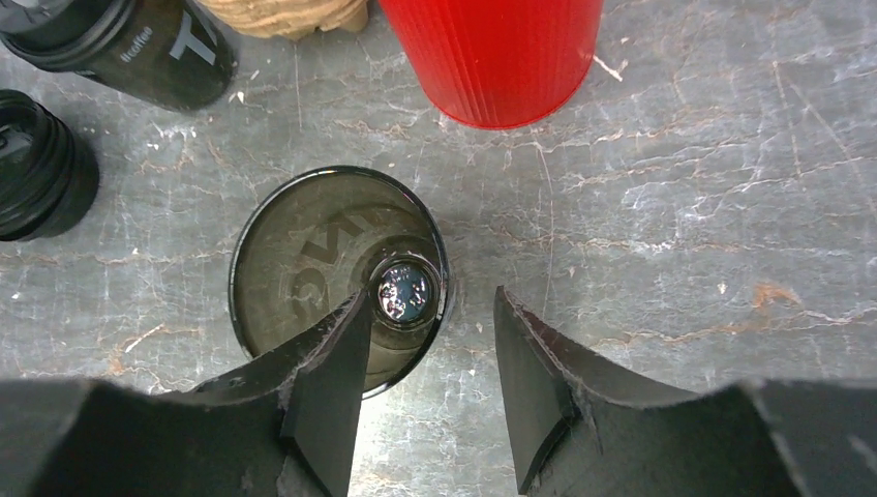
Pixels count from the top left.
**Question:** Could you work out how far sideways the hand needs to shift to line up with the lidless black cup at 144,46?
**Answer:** left 15.4 cm

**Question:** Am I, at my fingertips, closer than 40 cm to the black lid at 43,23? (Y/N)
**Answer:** Y

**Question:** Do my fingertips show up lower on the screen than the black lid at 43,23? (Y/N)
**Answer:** Y

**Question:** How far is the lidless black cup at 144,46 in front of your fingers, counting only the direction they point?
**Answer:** about 15.1 cm

